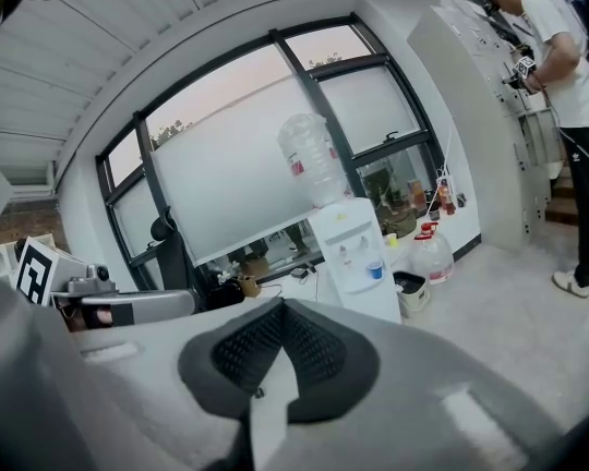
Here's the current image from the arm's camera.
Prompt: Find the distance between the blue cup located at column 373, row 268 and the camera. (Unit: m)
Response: About 0.776 m

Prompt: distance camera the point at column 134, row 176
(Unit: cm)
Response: About 123.8 cm

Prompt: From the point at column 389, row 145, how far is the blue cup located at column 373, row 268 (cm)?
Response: About 110.2 cm

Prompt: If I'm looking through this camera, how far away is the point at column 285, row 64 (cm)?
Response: About 107.7 cm

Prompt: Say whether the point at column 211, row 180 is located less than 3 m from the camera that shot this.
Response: Yes

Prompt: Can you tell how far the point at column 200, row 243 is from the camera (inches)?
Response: About 58.0 in

